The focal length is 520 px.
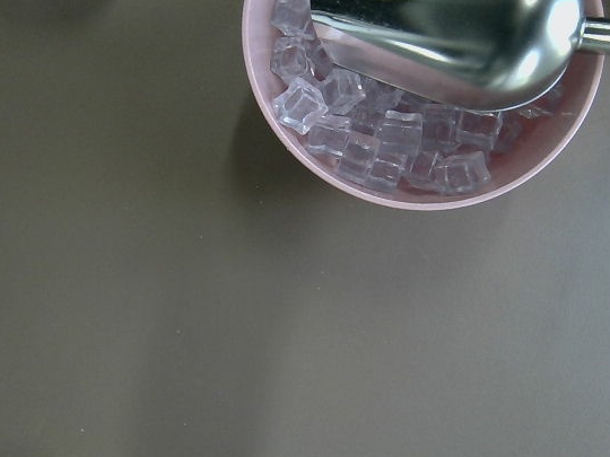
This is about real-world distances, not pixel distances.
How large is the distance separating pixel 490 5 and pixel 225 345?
27.0 cm

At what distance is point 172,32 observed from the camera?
38.7 cm

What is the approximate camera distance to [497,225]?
37.1 centimetres

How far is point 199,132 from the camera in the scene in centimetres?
38.1

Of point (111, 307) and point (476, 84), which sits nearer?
point (476, 84)

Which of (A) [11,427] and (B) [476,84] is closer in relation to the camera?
(B) [476,84]

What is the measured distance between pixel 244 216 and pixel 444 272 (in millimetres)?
148

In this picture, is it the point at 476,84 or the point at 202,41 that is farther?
the point at 202,41

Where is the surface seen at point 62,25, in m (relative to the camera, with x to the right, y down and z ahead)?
(-0.177, -0.149, 0.389)

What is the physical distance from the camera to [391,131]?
1.062 ft

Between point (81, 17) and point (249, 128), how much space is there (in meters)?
0.148

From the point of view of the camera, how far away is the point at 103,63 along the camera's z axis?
38.6cm

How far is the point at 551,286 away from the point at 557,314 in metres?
0.020

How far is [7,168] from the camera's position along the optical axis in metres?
0.382

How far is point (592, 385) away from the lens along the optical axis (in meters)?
0.361

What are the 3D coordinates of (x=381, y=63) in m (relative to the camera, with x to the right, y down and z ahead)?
(0.044, -0.094, 0.299)

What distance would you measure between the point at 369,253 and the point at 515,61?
6.24 inches

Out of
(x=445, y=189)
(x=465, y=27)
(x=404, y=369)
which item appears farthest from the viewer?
(x=404, y=369)

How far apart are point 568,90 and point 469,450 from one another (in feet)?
0.807

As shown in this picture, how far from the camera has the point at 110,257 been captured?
376 millimetres

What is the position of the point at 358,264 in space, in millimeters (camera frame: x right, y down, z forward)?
(38, 26, 371)

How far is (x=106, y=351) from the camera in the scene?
1.218 ft

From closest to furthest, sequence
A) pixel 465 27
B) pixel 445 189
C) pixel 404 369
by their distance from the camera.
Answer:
1. pixel 465 27
2. pixel 445 189
3. pixel 404 369
